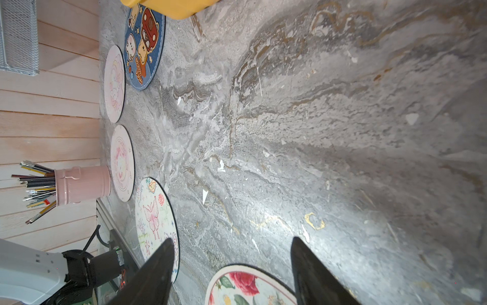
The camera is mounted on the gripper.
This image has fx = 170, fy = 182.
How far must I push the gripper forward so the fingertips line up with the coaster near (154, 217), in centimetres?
about 17.3 centimetres

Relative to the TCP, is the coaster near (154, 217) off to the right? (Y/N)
N

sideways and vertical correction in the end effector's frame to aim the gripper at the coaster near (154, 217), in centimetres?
left 15.5 centimetres, down 16.3 centimetres

